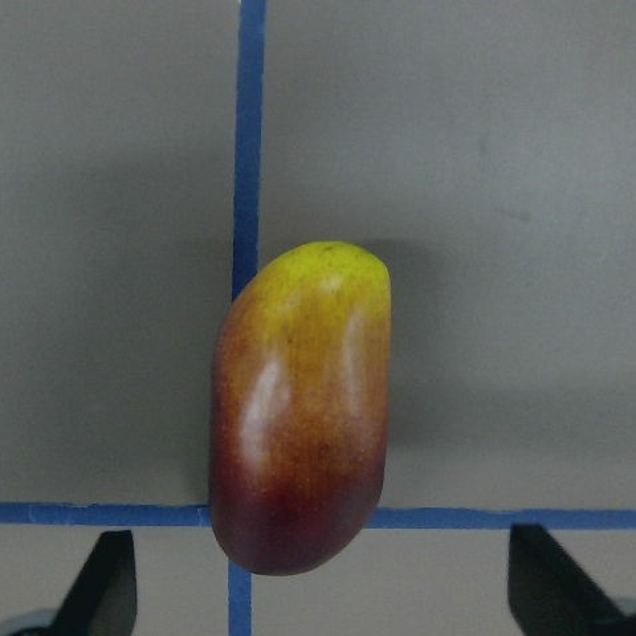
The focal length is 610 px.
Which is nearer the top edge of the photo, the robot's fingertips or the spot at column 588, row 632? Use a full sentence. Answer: The robot's fingertips are closer to the top edge than the spot at column 588, row 632.
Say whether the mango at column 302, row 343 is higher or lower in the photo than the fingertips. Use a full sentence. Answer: In the photo, the mango at column 302, row 343 appears higher than the fingertips.
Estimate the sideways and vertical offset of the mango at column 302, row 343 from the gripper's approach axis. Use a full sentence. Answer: The sideways and vertical offset from the gripper's axis to the mango at column 302, row 343 is 3 mm to the left and 47 mm up.
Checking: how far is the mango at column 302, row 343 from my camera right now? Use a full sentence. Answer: Along the camera's viewing axis, the mango at column 302, row 343 is 188 mm out.
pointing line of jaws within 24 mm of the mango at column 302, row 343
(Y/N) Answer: N.
